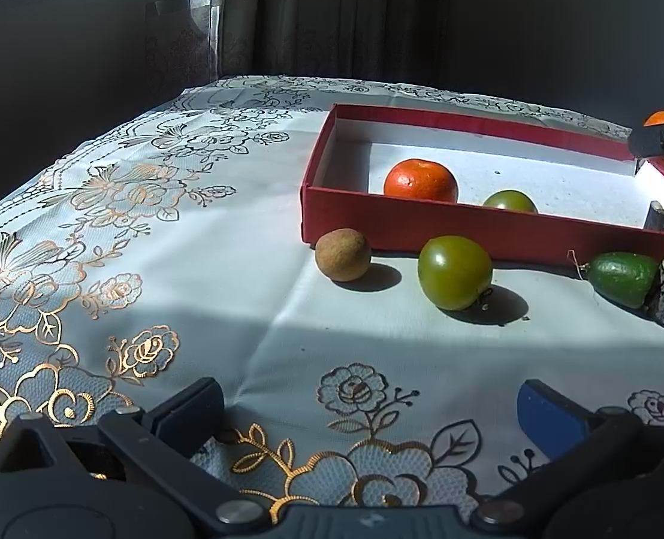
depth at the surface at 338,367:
0.168 metres
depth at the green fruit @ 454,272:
0.188 metres
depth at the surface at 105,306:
0.193 metres
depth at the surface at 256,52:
0.726 metres
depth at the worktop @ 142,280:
0.212 metres
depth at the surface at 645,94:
1.000 metres
